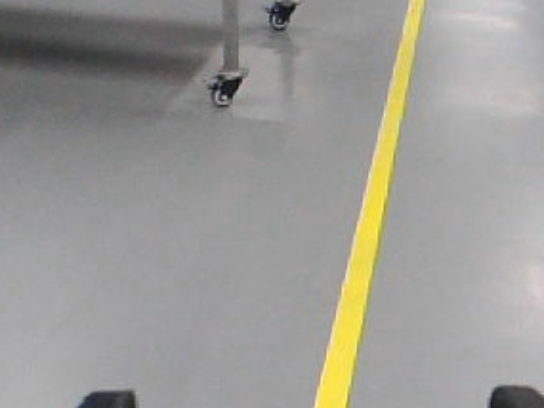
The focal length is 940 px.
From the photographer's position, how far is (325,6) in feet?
12.020

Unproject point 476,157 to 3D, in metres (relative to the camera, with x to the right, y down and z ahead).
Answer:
(0.552, -0.126, 2.532)

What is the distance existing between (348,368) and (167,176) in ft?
2.885

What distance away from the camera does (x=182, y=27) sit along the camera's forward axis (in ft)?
11.307

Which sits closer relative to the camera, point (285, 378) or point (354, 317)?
point (285, 378)

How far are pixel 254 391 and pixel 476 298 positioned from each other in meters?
0.545

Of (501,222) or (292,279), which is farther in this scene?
(501,222)

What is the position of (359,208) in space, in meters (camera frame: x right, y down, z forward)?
(0.214, 0.012, 2.282)

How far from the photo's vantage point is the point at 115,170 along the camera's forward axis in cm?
246.2

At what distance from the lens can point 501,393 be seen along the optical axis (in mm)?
117

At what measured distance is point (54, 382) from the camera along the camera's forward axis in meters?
1.725

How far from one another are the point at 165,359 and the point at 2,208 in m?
0.728

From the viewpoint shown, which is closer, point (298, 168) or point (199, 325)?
point (199, 325)

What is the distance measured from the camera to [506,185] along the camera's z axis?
2.391 meters

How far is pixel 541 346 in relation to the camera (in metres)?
1.811

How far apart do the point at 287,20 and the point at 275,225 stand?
1.475 meters

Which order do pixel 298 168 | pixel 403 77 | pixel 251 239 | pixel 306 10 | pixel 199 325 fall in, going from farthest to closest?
pixel 306 10
pixel 403 77
pixel 298 168
pixel 251 239
pixel 199 325

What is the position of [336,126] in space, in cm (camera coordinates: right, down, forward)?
(18.6, -22.1, 269.8)

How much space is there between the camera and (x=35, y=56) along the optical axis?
3198 millimetres

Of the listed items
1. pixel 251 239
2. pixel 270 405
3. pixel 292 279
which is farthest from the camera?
pixel 251 239

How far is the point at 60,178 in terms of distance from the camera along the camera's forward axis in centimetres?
242.0

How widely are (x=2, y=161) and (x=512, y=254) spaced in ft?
4.351

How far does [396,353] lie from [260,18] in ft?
6.651
